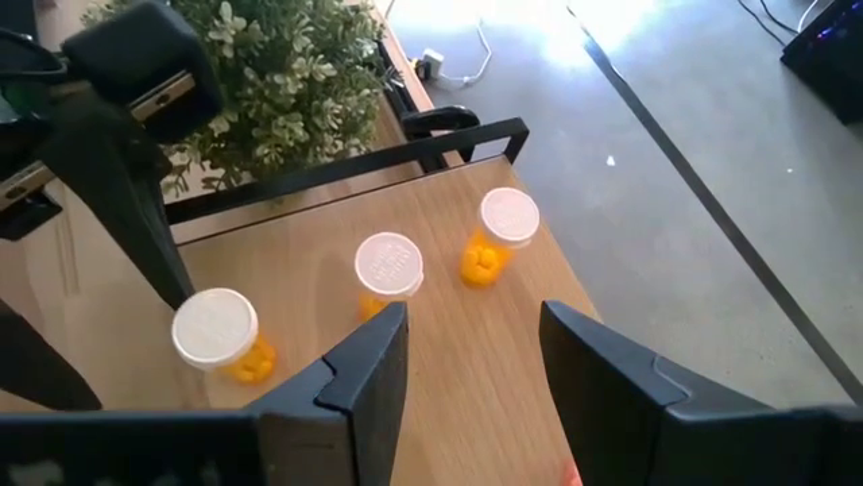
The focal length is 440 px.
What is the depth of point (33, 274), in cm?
34.0
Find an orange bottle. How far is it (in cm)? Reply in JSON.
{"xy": [507, 228], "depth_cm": 18.3}
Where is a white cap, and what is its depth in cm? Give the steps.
Location: (213, 330)
Edge pixels: (196, 295), (233, 361)
Size in the image = √((233 − 196)² + (361 − 295)²) = 76 px
Actual size ≈ 2.7 cm
Distance = focal length × actual size / size in the image = 440 × 2.7 / 76 = 15.6 cm
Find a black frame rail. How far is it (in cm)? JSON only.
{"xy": [252, 193], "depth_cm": 20.3}
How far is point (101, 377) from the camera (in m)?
0.318
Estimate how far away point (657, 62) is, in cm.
194.3
